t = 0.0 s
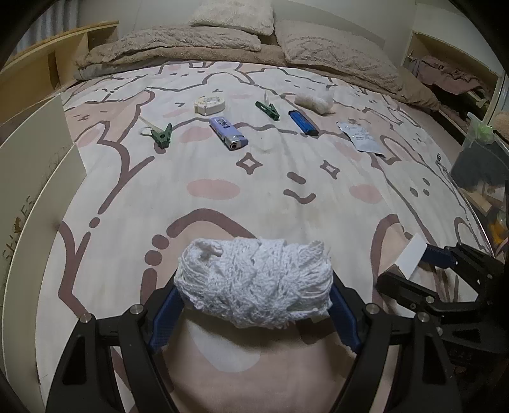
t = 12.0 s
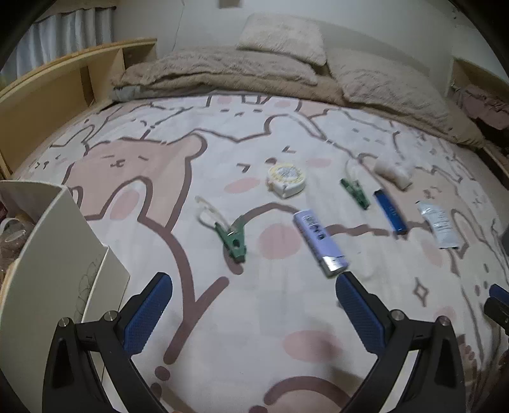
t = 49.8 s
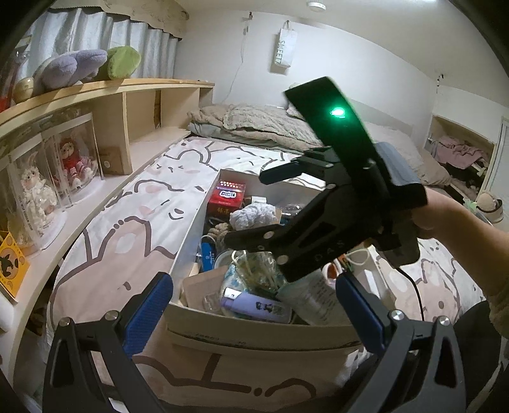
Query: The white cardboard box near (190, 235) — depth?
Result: about 23.2 cm
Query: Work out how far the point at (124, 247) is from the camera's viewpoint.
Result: about 30.1 cm
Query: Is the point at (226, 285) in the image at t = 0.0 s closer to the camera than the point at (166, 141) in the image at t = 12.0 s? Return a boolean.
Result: true
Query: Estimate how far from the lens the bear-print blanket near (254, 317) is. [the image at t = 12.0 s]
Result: about 14.3 cm
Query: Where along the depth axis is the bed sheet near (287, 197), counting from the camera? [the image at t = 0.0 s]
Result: about 17.8 cm
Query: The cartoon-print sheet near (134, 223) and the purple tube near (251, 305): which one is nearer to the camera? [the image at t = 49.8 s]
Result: the purple tube
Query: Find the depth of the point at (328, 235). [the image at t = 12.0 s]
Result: about 18.6 cm
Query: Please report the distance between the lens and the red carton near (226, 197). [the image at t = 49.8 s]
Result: about 34.3 cm
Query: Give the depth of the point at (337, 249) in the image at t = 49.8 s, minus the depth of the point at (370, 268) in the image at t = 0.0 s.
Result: -3.1 cm
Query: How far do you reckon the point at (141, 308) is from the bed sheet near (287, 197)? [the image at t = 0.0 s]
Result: about 14.7 cm
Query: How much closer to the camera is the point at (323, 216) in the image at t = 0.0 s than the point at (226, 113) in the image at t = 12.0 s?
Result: 26.7 cm
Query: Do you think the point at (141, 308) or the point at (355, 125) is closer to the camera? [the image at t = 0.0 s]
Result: the point at (141, 308)
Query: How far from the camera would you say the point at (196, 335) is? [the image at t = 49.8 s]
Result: about 17.7 cm
